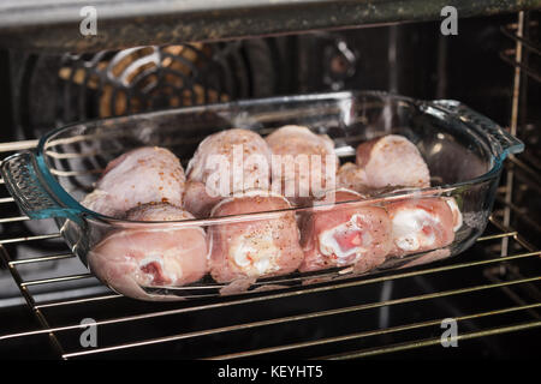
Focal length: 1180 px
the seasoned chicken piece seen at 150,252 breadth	79 millimeters
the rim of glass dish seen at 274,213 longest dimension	312 millimeters
